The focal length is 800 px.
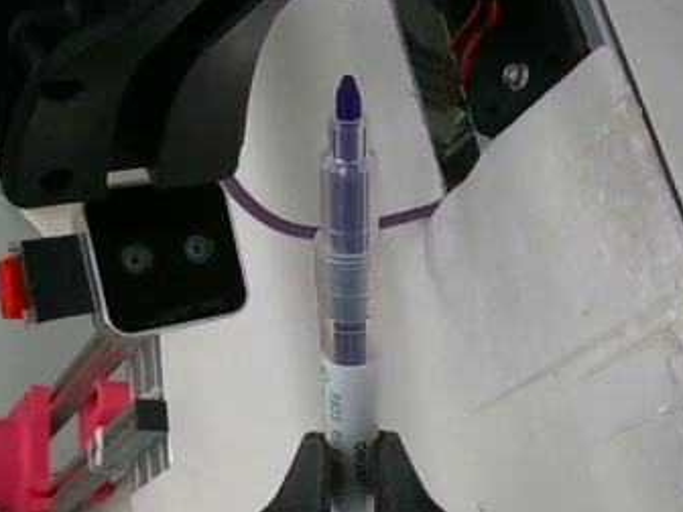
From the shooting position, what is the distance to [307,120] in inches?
23.06

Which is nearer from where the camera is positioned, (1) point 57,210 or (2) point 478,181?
(1) point 57,210

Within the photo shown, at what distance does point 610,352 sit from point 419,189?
6.78 inches

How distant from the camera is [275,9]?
133mm

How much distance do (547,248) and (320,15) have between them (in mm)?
297

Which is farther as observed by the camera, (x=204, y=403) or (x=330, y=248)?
(x=204, y=403)

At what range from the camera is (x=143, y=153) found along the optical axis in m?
0.19

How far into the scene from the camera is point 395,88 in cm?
50.6

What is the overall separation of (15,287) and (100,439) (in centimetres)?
58.2

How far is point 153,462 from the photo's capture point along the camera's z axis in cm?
72.7

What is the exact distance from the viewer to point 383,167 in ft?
1.66

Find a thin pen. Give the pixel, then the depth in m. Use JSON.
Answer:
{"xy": [344, 259], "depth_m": 0.114}

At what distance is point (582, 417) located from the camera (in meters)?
0.34

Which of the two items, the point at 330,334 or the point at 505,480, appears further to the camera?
the point at 505,480

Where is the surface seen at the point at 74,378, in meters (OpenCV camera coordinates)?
(-0.293, 0.136, 0.876)

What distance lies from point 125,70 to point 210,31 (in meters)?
0.02

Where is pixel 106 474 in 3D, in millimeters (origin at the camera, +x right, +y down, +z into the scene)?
(-238, 222, 801)

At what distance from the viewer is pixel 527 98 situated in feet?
1.32
